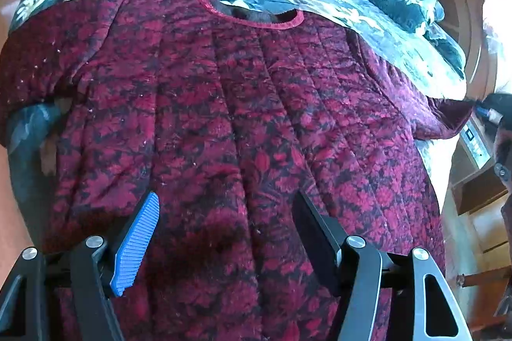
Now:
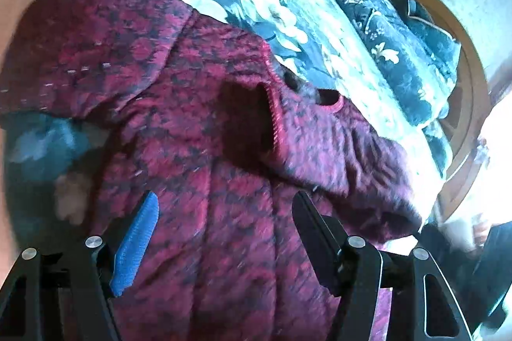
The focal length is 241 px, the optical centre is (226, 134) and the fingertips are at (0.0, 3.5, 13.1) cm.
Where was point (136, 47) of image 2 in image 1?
[81, 32]
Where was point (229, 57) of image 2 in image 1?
[166, 12]
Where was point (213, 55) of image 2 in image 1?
[149, 15]
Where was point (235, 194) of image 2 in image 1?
[182, 105]
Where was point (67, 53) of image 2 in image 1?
[31, 57]
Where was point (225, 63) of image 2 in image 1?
[162, 17]
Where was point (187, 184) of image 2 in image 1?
[133, 106]
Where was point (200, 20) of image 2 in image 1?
out of view
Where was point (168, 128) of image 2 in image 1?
[113, 74]
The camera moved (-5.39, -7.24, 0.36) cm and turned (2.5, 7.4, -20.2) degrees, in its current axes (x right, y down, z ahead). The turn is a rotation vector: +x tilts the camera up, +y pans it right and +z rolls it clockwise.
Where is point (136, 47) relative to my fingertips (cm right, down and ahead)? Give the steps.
In image 1: (81, 32)
Lens distortion: too large to triangulate
Estimated depth ≈ 17.9 cm
Right of the camera ≈ -7.4 cm
Down from the camera ≈ -7.2 cm
From the fingertips = (right, down, depth) - fingertips = (-7.4, -7.2, 17.9) - (0.0, 3.5, 13.1) = (-7.4, -10.7, 4.8) cm
Between the fingers? no
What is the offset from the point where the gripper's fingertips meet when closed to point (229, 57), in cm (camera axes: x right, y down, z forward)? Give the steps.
In image 1: (166, 12)
Lens distortion: too large to triangulate
Estimated depth ≈ 24.3 cm
Right of the camera ≈ 0.4 cm
Down from the camera ≈ -8.1 cm
From the fingertips = (right, down, depth) - fingertips = (0.4, -8.1, 24.3) - (0.0, 3.5, 13.1) = (0.4, -11.6, 11.2) cm
Between the fingers? no
